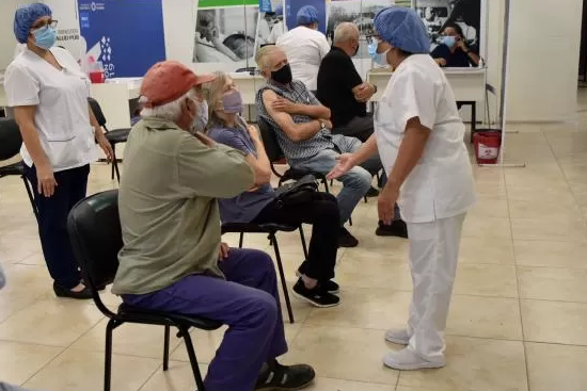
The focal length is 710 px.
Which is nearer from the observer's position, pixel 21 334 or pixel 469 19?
pixel 21 334

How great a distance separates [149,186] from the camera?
2214mm

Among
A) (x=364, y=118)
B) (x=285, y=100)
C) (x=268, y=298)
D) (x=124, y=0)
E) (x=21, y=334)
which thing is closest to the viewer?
(x=268, y=298)

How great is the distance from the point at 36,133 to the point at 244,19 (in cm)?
623

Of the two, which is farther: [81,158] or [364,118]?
[364,118]

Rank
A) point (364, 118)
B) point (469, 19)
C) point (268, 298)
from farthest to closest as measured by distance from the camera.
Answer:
point (469, 19), point (364, 118), point (268, 298)

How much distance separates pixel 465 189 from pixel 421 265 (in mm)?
345

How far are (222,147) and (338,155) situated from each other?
76.7 inches

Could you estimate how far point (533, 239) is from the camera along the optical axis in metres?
4.53

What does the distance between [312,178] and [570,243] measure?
6.22 feet

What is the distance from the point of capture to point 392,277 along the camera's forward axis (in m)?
3.90

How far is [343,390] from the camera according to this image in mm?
2720

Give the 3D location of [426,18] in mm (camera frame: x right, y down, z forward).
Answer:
(1558, -2086, 8640)

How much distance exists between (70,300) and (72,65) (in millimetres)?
1288

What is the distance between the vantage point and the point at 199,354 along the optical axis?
120 inches

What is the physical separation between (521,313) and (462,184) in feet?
3.29

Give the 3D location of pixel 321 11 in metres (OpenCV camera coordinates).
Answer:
(0.30, -2.01, 7.92)

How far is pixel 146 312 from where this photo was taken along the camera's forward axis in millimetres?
2287

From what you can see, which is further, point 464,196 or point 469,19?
point 469,19

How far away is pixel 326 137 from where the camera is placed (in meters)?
4.26

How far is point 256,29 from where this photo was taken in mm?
9306

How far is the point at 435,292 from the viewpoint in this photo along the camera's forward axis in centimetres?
280

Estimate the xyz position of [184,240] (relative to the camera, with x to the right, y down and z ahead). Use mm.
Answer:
(-356, 146, 2298)
